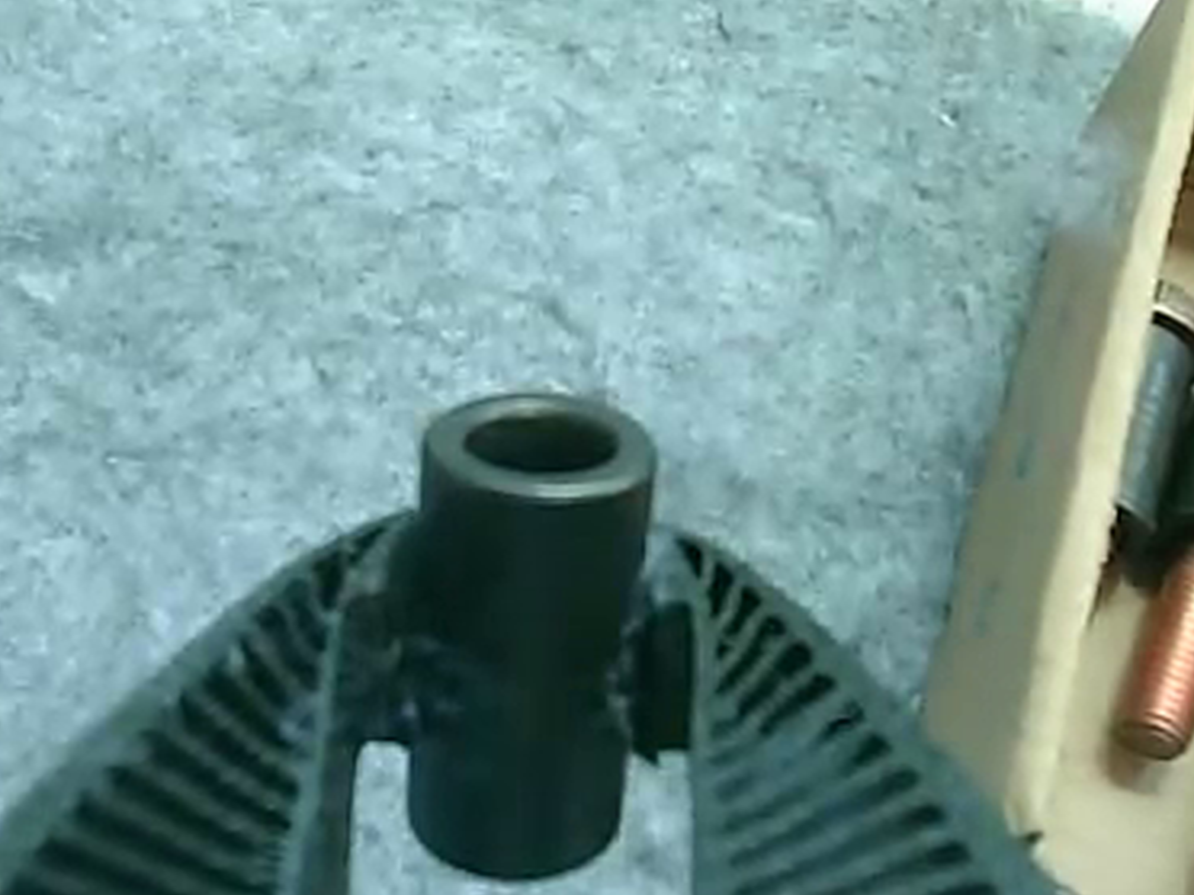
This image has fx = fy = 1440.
I need the width of the black sleeve. I need it in m. Leave out the unit.
0.018
Which is farther away in this picture, the black sleeve or the box?
box
How long is the black sleeve at its longest point? I need it in m. Leave out the unit.
0.039
